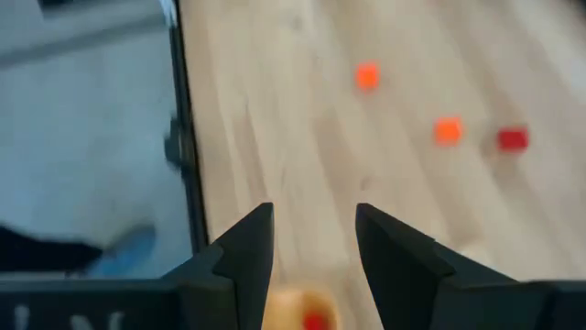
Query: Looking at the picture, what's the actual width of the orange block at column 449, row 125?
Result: 40 millimeters
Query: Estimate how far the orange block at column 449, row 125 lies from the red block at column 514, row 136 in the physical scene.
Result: 90 millimeters
